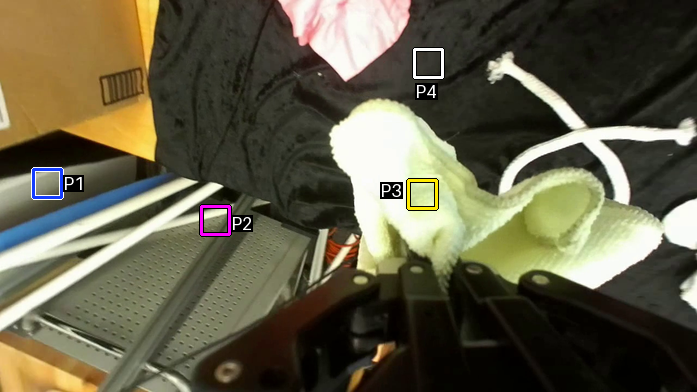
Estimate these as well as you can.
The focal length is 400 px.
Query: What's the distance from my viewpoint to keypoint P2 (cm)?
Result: Measured from the camera, keypoint P2 is 144.2 centimeters away.
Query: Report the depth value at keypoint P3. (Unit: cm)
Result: Keypoint P3 is at a depth of 14.8 centimeters.
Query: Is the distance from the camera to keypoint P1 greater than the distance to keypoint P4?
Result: Yes.
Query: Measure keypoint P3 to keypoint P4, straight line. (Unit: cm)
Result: The segment joining keypoint P3 and keypoint P4 has a length of 36.9 centimeters.
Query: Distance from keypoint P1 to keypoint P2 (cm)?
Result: Going straight from keypoint P2 to keypoint P1 covers 51.5 centimeters.
